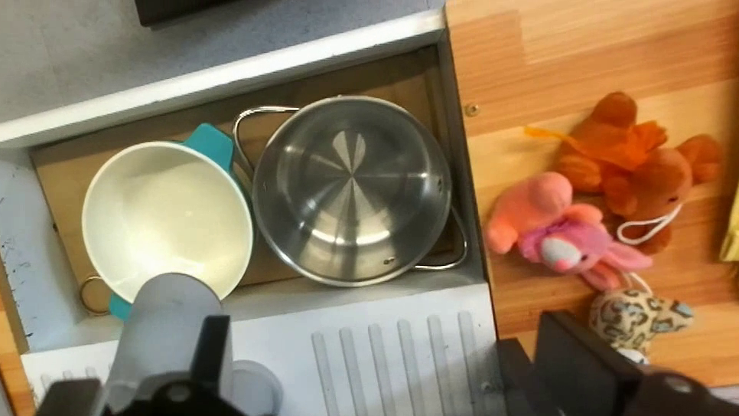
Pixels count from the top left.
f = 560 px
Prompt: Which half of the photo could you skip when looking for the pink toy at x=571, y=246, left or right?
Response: Left

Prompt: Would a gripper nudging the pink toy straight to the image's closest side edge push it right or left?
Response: Right

